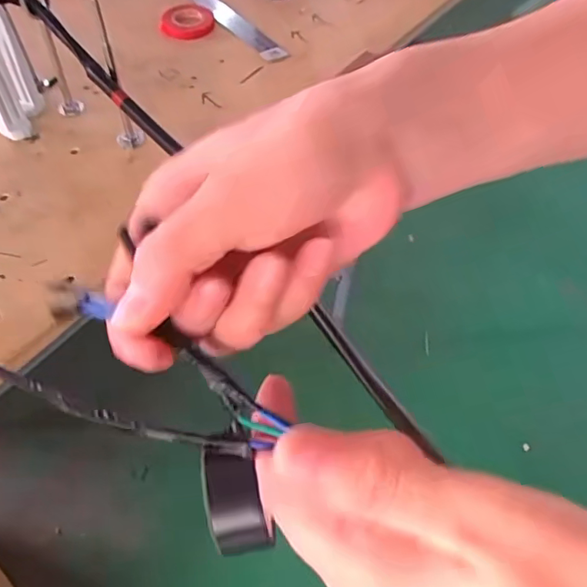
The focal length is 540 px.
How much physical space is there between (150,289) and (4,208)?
0.348 m

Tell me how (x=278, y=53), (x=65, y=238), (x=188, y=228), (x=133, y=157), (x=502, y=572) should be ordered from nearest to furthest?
(x=502, y=572)
(x=188, y=228)
(x=65, y=238)
(x=133, y=157)
(x=278, y=53)

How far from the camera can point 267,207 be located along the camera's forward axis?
0.172m

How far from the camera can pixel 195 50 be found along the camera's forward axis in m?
0.603

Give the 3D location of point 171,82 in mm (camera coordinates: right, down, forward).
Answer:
(-126, -218, 548)

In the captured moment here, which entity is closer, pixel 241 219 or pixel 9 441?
pixel 241 219

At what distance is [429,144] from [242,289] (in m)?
0.087

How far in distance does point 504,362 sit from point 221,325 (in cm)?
147.4

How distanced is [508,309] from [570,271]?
0.585ft

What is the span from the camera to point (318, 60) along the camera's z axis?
1.883 feet

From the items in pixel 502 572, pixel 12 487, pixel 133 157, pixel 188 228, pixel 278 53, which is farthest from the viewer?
pixel 12 487

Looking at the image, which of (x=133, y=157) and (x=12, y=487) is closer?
(x=133, y=157)

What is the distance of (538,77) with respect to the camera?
0.221 m

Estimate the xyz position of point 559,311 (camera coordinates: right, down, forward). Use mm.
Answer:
(700, 46, 1481)

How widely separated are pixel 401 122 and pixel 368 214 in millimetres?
33

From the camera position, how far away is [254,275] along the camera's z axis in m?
0.178

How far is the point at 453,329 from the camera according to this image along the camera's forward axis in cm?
149.2

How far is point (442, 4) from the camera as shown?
0.666 meters

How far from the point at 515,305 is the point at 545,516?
1.416m

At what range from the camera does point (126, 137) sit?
0.493 metres

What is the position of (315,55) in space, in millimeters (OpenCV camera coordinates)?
(23, -255, 579)

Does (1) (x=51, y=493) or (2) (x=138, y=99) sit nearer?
(2) (x=138, y=99)

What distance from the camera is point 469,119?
209mm
